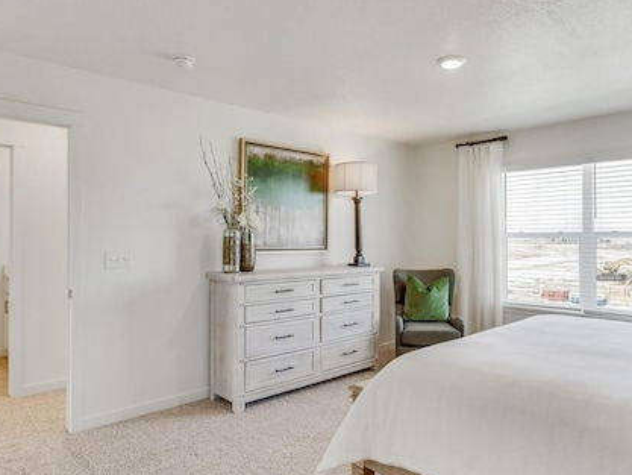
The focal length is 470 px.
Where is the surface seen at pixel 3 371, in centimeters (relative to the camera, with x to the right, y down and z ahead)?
(-291, 126, 472)

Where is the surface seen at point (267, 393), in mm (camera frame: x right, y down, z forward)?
(-355, 1184, 3572)

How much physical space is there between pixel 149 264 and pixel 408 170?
309 centimetres

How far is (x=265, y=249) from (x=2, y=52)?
84.5 inches

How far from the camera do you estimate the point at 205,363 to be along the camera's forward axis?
3778 millimetres

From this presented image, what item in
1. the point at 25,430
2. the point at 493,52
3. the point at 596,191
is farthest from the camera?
the point at 596,191

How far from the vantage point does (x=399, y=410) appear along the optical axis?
1961 mm

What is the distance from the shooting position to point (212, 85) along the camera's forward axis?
3.46 m

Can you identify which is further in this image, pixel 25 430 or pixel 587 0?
pixel 25 430

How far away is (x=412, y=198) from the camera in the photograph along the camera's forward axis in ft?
17.8

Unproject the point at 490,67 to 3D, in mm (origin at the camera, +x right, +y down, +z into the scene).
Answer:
(1105, -1069, 2907)

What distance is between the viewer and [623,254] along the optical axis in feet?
12.4

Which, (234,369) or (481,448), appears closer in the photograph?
(481,448)

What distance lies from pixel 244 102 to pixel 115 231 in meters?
1.39

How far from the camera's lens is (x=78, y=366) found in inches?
126

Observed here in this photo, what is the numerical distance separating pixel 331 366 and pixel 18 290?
2613 millimetres

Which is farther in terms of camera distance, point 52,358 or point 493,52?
point 52,358

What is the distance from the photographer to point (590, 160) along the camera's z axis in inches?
156

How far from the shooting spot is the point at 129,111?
3464mm

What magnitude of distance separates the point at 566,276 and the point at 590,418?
3.08m

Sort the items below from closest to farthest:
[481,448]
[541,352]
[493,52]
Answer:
[481,448] < [541,352] < [493,52]

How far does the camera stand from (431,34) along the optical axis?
8.10ft

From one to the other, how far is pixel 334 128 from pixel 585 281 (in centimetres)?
276
